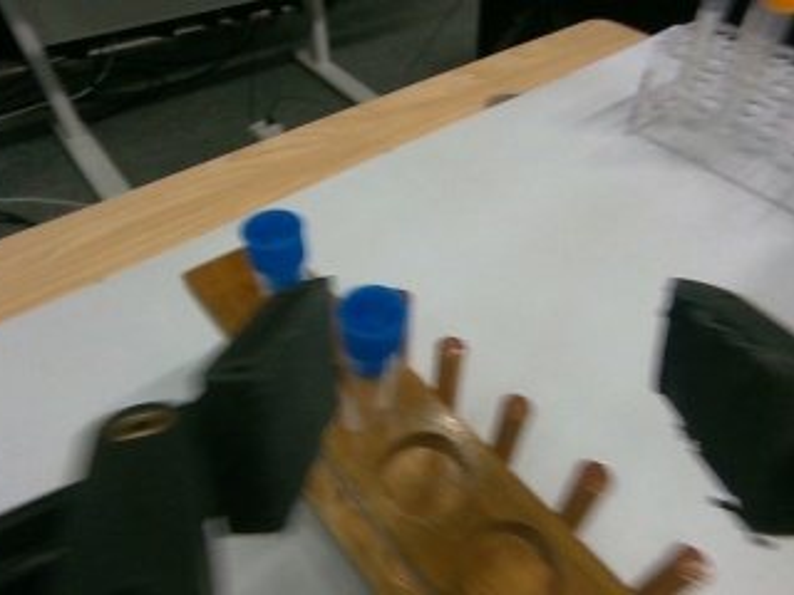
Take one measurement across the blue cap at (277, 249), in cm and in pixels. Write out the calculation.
Physical size: about 1.4 cm
Opposite edges: (248, 252), (303, 247)
Size in pixels = sqrt((303 - 248)^2 + (252 - 247)^2) = 55 px
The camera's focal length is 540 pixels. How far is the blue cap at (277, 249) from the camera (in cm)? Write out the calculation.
Distance from the camera = focal length * physical size / size in pixels = 540 * 1.4 / 55 = 13.7 cm
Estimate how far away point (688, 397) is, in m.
0.088
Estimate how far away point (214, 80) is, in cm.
168.5
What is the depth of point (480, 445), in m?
0.143
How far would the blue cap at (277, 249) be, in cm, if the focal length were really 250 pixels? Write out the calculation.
Distance from the camera = focal length * physical size / size in pixels = 250 * 1.4 / 55 = 6.4 cm
